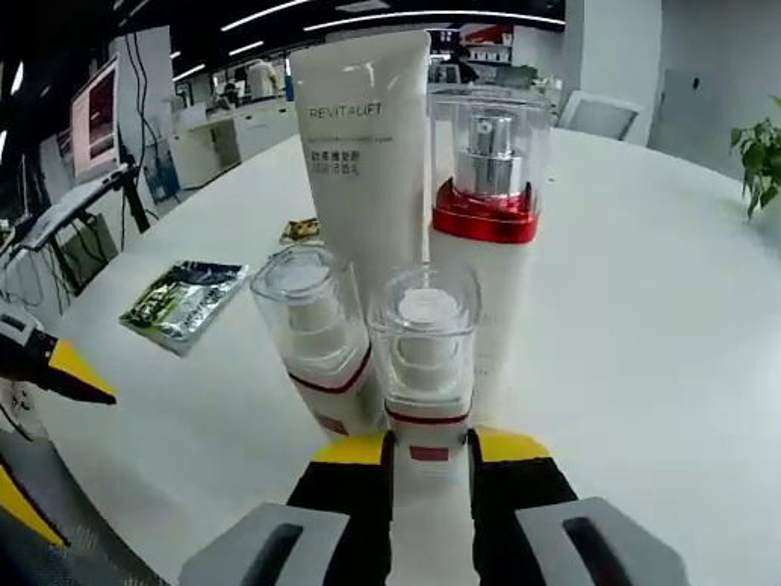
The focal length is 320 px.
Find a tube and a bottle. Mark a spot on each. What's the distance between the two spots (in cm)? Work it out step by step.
Tube: pixel (360, 88), depth ≈ 9.4 cm
Bottle: pixel (424, 312), depth ≈ 7.8 cm
Offset across the image ≈ 7.9 cm
Depth offset = 9.4 - 7.8 = 1.6 cm
Distance = sqrt(offset across the image^2 + depth offset^2) = sqrt(7.9^2 + 1.6^2) = 8.1 cm
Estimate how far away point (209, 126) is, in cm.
258.0
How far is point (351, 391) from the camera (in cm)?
10.9
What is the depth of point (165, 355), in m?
0.21
